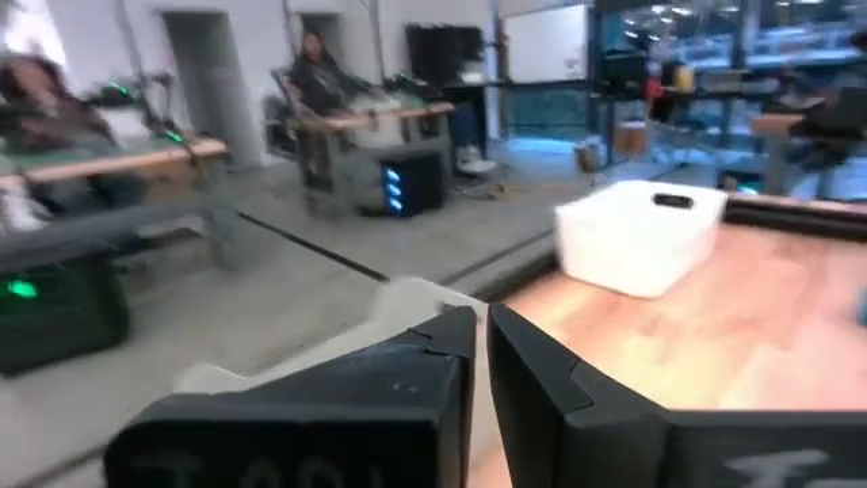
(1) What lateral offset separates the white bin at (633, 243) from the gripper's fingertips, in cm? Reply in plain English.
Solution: Just about 19 centimetres right.
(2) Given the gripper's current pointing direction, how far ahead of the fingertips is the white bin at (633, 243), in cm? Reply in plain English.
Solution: Something like 34 centimetres.
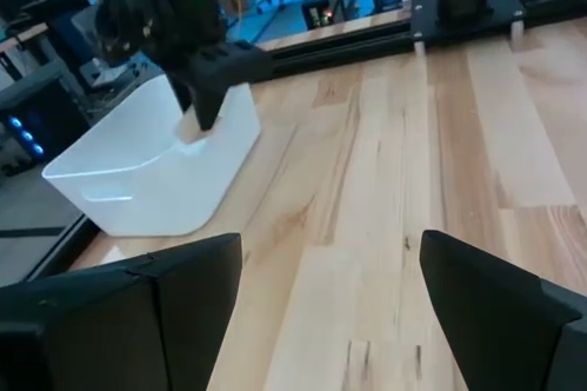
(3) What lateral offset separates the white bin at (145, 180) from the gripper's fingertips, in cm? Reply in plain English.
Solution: Just about 13 centimetres left.
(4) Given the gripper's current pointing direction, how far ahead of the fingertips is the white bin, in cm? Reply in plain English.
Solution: Something like 18 centimetres.
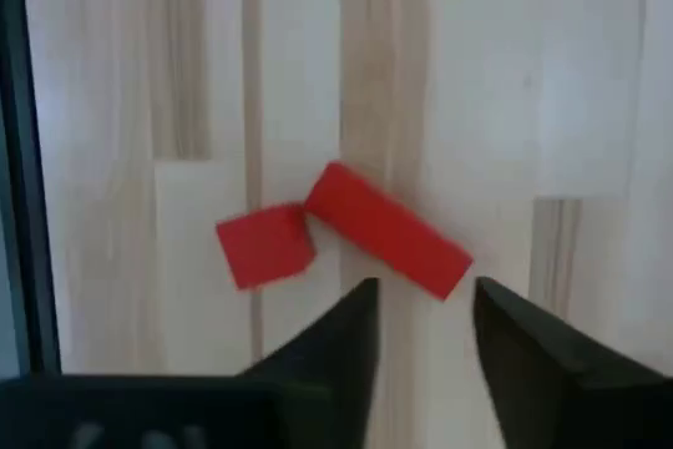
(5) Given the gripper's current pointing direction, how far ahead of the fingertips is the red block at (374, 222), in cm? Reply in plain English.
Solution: Something like 7 centimetres.
